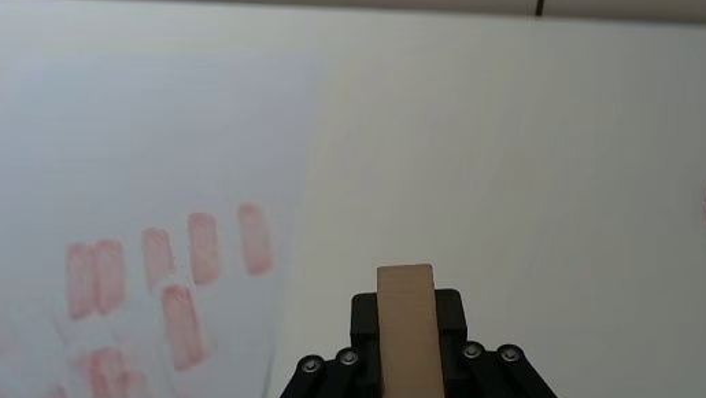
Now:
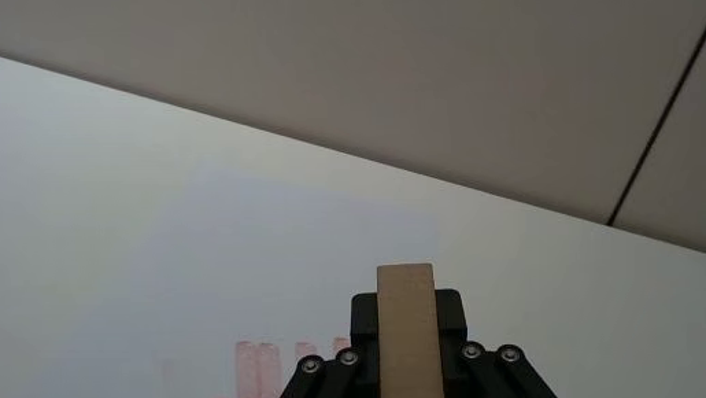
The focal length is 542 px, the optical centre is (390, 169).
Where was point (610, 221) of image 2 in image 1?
[538, 9]
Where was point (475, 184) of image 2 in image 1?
[370, 8]
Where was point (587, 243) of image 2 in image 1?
[508, 44]
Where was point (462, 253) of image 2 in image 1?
[357, 84]
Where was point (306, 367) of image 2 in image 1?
on the gripper
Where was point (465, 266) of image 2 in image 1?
[360, 99]
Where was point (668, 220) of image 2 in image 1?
out of view
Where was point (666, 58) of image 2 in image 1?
out of view
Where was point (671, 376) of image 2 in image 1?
[614, 169]
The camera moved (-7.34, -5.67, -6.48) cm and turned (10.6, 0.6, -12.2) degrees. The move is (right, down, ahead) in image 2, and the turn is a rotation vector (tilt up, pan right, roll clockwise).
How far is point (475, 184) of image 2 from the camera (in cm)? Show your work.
In image 1: (370, 8)
Lens distortion: small
Corrected for the turn = (370, 8) rotated by (-10.6, -0.6, 12.2) degrees = (388, 111)
Parallax in x = 388 - 475 = -87 px
Pixels from centre = 388 - 390 = -2 px
Depth = (focal length * move right - pixels from centre * move ahead) / parallax = (542 * (-7.34) - (-2) * (-6.48)) / (-87) = (-3978.28 - 12.96) / (-87) = -3991.24 / (-87) = 45.9 cm
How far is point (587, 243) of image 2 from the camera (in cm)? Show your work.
In image 1: (508, 44)
Lens distortion: small
Corrected for the turn = (508, 44) rotated by (-10.6, -0.6, 12.2) degrees = (512, 172)
Parallax in x = 512 - 587 = -75 px
Pixels from centre = 512 - 390 = 122 px
Depth = (focal length * move right - pixels from centre * move ahead) / parallax = (542 * (-7.34) - 122 * (-6.48)) / (-75) = (-3978.28 - (-790.56)) / (-75) = -3187.72 / (-75) = 42.5 cm
